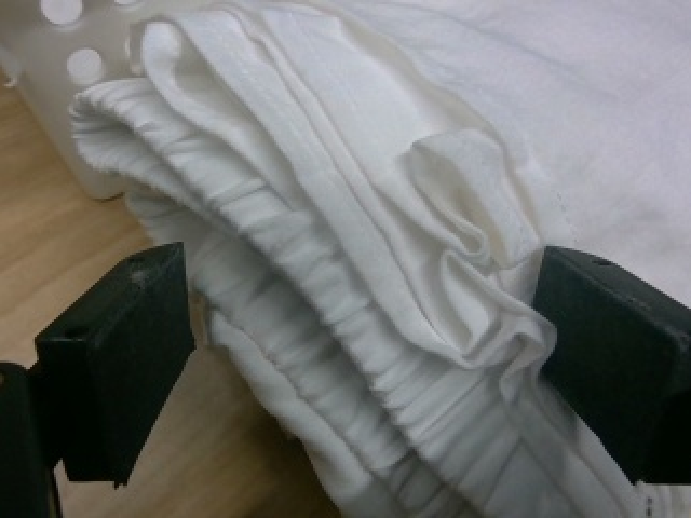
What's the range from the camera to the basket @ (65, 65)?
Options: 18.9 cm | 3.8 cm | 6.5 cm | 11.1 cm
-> 11.1 cm
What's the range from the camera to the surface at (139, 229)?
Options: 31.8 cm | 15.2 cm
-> 15.2 cm
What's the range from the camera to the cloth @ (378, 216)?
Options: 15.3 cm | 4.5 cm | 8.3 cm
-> 8.3 cm
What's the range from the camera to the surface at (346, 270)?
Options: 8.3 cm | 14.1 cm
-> 8.3 cm
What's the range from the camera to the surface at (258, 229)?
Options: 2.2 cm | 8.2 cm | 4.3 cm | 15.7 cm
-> 8.2 cm
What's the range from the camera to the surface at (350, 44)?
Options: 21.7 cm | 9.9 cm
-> 9.9 cm
